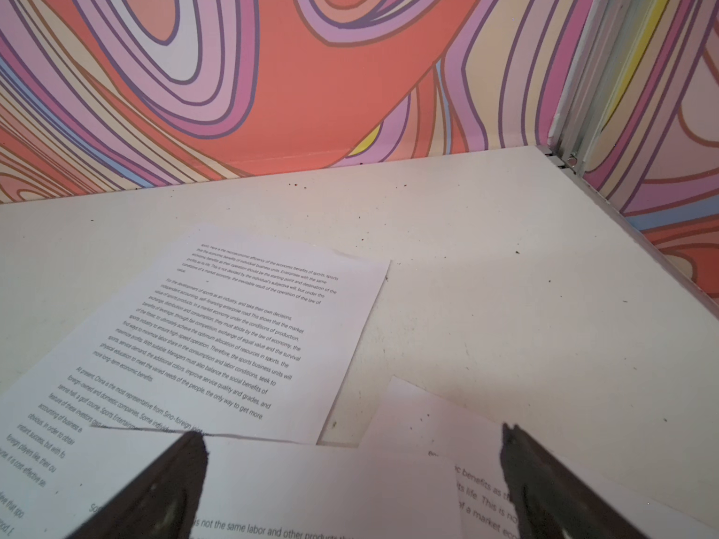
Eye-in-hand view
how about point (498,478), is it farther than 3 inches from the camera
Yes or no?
yes
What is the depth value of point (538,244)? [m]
0.266 meters
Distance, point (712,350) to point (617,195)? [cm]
21.9 centimeters
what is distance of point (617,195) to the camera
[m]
0.358 meters
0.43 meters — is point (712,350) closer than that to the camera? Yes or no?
yes
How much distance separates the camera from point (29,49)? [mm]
323 millimeters
